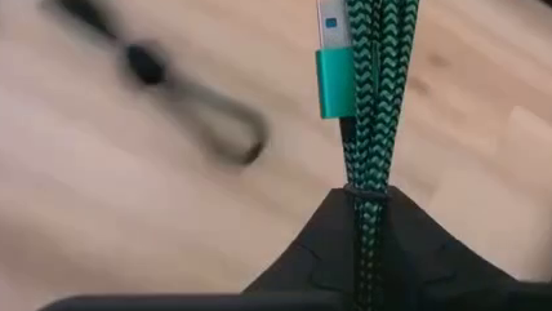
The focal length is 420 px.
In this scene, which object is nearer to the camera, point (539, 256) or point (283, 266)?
point (283, 266)

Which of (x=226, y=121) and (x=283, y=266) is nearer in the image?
(x=283, y=266)

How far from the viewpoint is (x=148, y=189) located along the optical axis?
0.234 metres

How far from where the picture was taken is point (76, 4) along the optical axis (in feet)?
0.751

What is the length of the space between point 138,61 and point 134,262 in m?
0.108

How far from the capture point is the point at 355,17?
94mm

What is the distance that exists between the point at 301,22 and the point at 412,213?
0.561 ft

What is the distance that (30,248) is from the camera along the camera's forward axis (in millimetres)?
233

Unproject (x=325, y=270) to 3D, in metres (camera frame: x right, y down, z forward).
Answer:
(0.008, 0.017, 0.065)

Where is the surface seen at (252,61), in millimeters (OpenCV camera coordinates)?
(-13, -52, 233)

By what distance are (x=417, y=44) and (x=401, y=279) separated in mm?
196

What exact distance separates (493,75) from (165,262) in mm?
217

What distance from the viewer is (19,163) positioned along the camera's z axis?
0.758ft

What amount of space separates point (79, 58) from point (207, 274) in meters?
0.134

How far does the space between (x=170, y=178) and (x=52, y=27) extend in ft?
0.330

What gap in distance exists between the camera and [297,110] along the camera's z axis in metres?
0.235

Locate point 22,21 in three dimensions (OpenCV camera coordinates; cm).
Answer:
(-13.1, -7.0, 22.9)

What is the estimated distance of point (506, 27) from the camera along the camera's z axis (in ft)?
0.780

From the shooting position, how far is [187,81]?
0.233m

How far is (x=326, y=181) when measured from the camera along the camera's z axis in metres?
0.237
